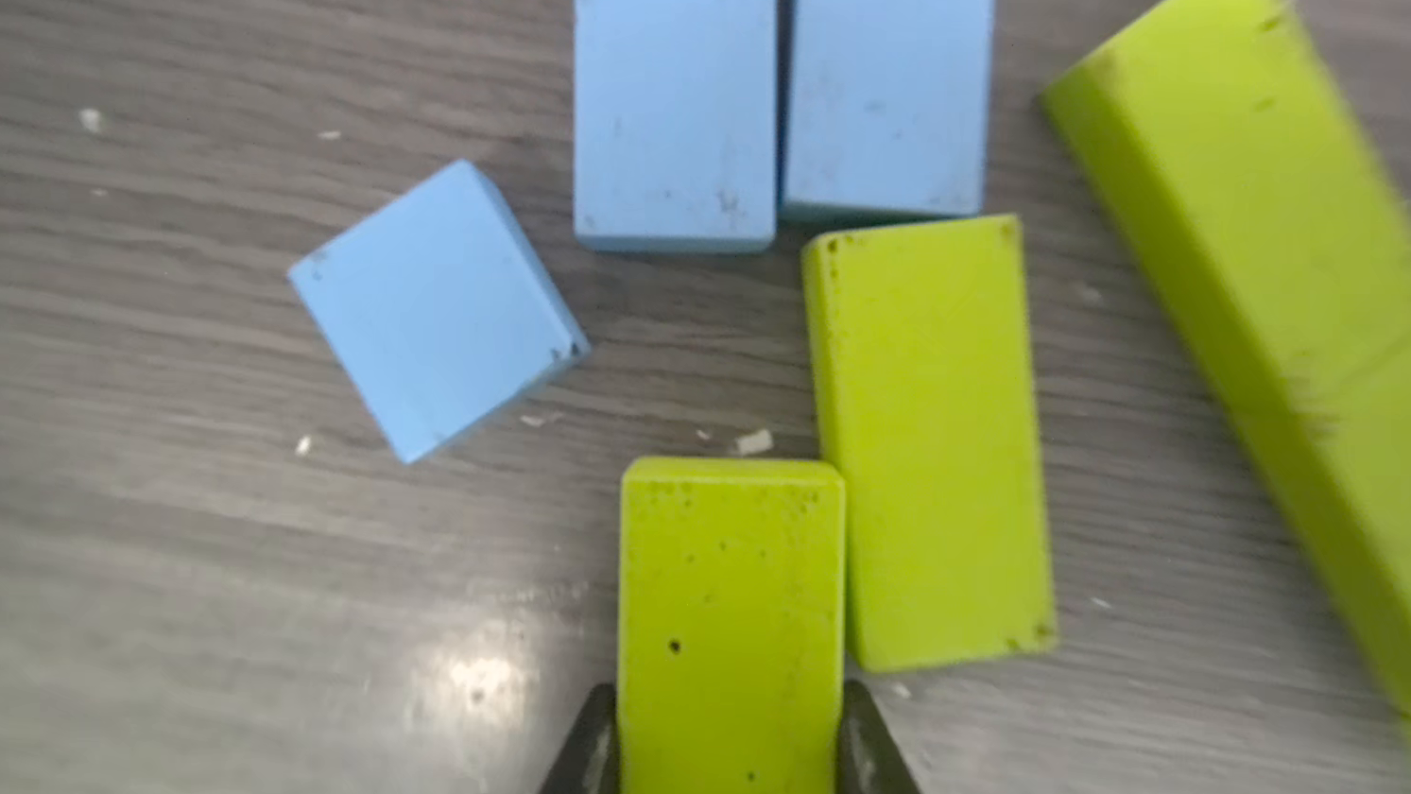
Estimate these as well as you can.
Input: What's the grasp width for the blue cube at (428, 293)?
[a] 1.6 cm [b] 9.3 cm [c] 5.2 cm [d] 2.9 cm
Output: d
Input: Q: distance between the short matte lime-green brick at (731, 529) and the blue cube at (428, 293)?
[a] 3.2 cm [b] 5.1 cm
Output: b
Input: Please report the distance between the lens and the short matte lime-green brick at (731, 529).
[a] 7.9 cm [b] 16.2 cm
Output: a
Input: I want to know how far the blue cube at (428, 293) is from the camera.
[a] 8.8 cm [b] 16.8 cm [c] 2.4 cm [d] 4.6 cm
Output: a
